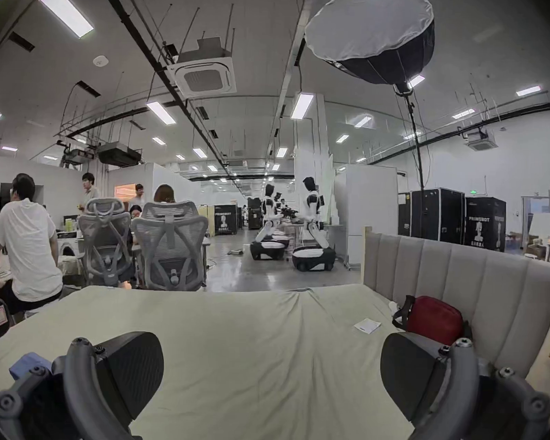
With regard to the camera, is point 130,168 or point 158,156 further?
point 158,156

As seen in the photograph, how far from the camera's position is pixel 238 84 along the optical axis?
499.5 cm

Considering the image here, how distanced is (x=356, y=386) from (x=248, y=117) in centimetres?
773.1

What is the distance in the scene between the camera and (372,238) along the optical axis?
107.5 cm

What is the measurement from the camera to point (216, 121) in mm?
6844

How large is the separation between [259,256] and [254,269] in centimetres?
59.6

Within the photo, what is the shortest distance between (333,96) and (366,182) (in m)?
4.378

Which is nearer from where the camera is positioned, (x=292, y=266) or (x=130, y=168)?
(x=292, y=266)

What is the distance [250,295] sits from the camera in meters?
1.059

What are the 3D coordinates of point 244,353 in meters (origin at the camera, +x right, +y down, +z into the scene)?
(-0.103, 0.443, 0.545)

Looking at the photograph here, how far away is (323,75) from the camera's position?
4.522 metres

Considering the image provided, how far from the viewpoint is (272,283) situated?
2.561m

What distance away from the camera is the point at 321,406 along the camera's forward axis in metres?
0.317

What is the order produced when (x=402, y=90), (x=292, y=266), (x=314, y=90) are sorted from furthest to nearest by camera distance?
(x=314, y=90)
(x=292, y=266)
(x=402, y=90)

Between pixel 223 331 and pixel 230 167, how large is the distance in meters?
7.958

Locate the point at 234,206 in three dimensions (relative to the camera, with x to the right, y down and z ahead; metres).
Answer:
(-1.529, -0.512, 7.289)

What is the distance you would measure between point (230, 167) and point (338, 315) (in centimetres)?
798.3

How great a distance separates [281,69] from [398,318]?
583.3 centimetres

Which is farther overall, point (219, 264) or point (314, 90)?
point (314, 90)

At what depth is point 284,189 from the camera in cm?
758.9

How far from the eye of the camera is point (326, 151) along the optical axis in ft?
19.557

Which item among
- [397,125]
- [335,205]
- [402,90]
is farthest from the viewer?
[397,125]

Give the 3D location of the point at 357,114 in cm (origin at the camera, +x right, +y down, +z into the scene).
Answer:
(311.8, -407.3, 638.0)
